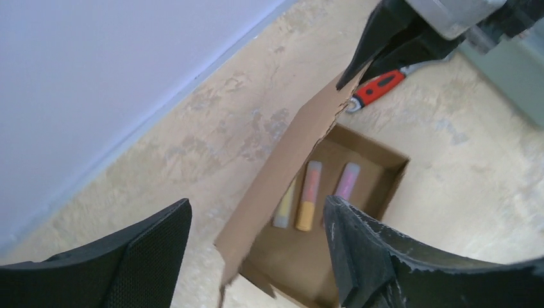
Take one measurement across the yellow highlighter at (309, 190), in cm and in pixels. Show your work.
True span ≈ 12.0 cm
Edges: (302, 230), (316, 161)
Span in the image = √((316 − 302)² + (230 − 161)²) = 70 px
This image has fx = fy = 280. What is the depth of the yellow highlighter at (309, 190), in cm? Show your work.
Distance = focal length × true span / span in the image = 280 × 12.0 / 70 = 48.0 cm
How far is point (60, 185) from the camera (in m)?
0.524
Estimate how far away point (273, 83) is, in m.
0.564
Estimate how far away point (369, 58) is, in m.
0.223
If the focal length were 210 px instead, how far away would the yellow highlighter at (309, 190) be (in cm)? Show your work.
Distance = focal length × true span / span in the image = 210 × 12.0 / 70 = 36.0 cm
